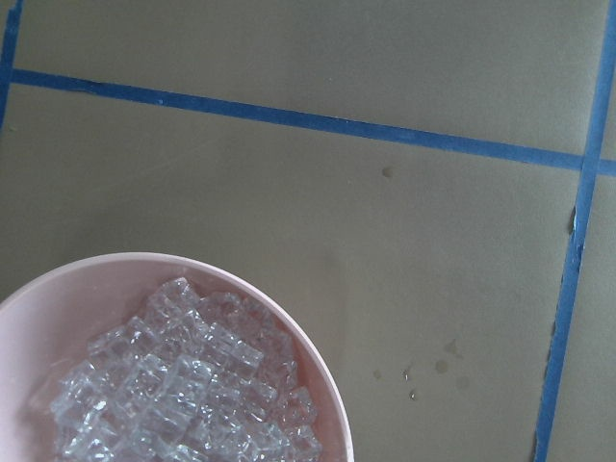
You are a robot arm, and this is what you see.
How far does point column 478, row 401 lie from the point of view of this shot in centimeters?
29.5 centimeters
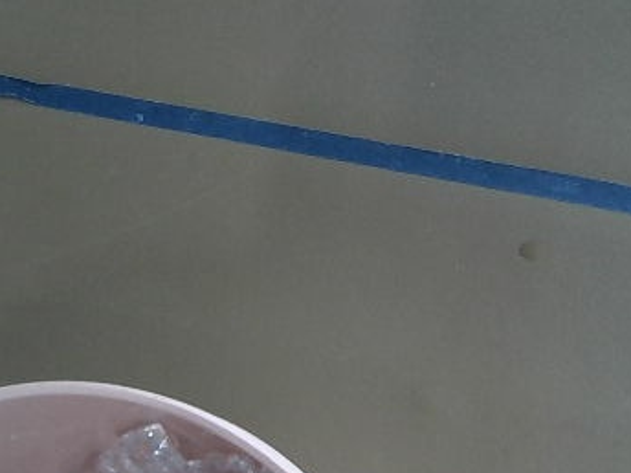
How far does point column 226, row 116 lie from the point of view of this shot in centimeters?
34.0 centimeters
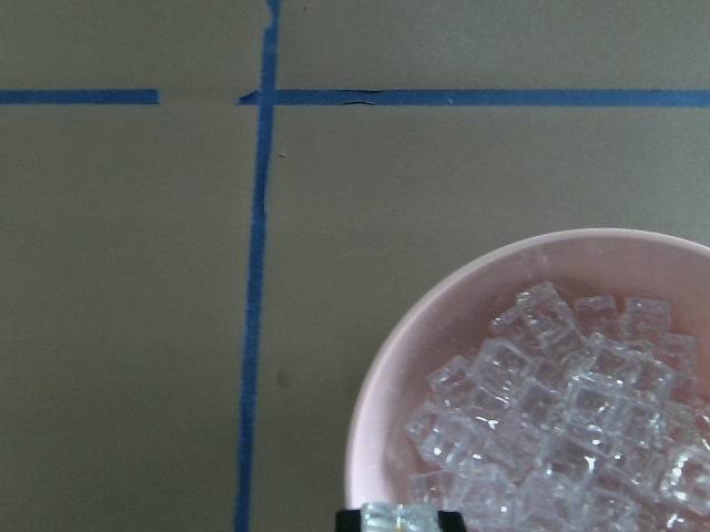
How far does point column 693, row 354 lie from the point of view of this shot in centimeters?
25.0 centimeters
